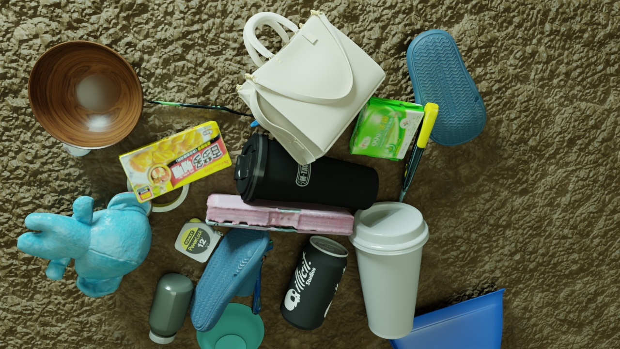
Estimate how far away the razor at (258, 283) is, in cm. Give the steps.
Edge pixels: (270, 239), (255, 314)
Actual span parallel to the image plane: about 13.4 cm
Apparent span = sqrt((270 - 255)^2 + (314 - 239)^2) = 76 px
Focal length: about 440 px
Distance = focal length * actual span / apparent span = 440 * 13.4 / 76 = 77.6 cm
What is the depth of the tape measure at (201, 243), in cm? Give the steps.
Edge pixels: (181, 228), (214, 248)
Actual span parallel to the image plane: about 6.5 cm
Apparent span = sqrt((214 - 181)^2 + (248 - 228)^2) = 39 px
Distance = focal length * actual span / apparent span = 440 * 6.5 / 39 = 73.3 cm
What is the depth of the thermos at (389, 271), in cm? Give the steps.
Edge pixels: (403, 202), (378, 336)
Actual span parallel to the image plane: about 23.5 cm
Apparent span = sqrt((403 - 378)^2 + (336 - 202)^2) = 136 px
Distance = focal length * actual span / apparent span = 440 * 23.5 / 136 = 76.0 cm
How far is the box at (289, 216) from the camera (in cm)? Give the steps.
Edge pixels: (207, 208), (353, 223)
Actual span parallel to the image plane: about 23.8 cm
Apparent span = sqrt((353 - 207)^2 + (223 - 208)^2) = 147 px
Distance = focal length * actual span / apparent span = 440 * 23.8 / 147 = 71.2 cm
